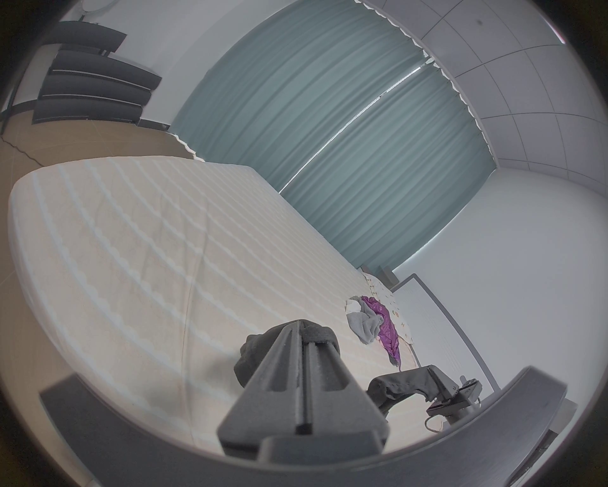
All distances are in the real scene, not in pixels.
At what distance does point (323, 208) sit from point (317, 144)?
66.2 centimetres

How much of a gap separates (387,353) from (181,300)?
0.983 meters

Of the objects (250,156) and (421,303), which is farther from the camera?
(250,156)

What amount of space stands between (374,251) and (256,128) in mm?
1912

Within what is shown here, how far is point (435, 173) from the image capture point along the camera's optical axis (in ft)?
4.845

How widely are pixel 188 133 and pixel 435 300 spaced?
316.0 cm

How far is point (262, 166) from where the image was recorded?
158.6cm

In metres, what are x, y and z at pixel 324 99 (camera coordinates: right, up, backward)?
(0.202, 1.419, -1.287)

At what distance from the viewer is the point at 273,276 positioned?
514 mm

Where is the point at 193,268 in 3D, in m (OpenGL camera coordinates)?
(-0.233, -0.054, -0.307)

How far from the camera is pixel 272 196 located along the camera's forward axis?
45.69 inches

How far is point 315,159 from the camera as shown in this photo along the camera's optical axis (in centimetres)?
153.4

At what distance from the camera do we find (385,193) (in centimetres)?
162.4

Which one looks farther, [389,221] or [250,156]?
[389,221]

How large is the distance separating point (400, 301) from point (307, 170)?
1.678 m

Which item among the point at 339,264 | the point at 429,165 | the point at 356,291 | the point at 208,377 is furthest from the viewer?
the point at 429,165

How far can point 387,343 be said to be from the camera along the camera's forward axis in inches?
30.40

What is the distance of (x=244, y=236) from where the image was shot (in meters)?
0.542

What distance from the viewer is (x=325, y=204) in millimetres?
1712

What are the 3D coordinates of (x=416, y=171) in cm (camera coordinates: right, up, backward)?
(124.5, 79.5, -149.1)

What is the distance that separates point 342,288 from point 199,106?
2333 mm

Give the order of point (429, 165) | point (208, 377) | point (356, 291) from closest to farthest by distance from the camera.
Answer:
1. point (208, 377)
2. point (356, 291)
3. point (429, 165)

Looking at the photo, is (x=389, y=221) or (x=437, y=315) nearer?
(x=437, y=315)
